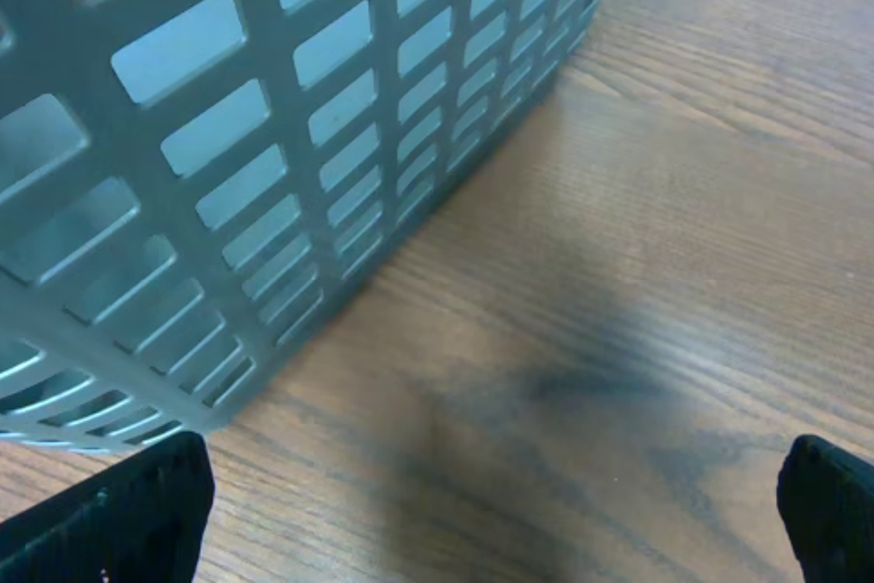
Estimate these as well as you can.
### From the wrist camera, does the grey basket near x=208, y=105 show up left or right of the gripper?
Left.

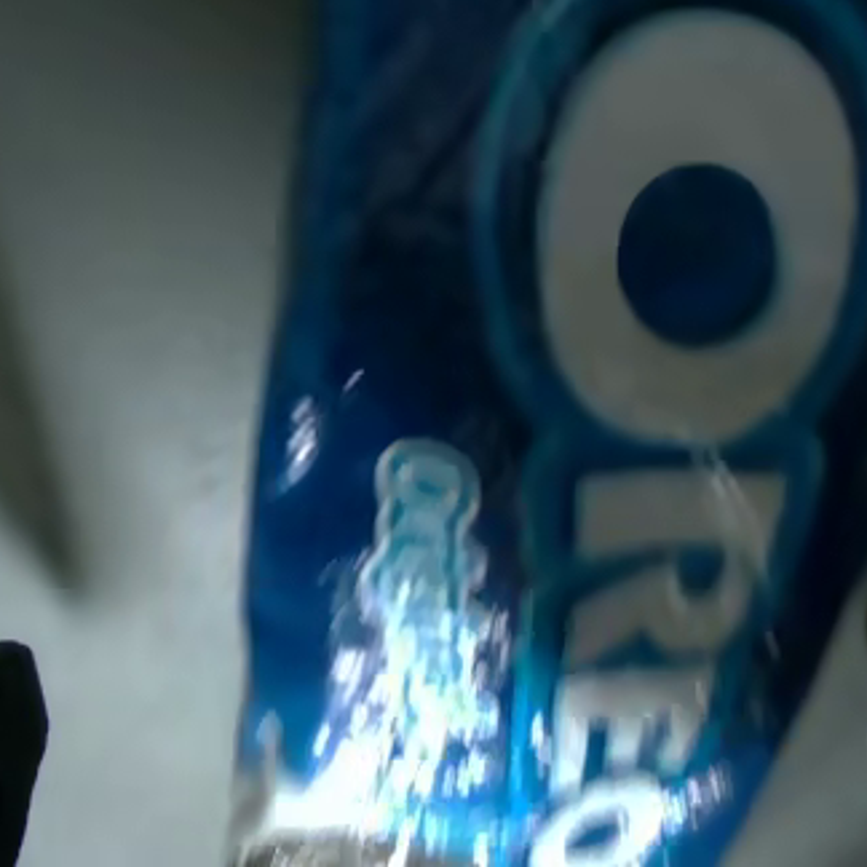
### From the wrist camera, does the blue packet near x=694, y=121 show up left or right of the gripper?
Right.

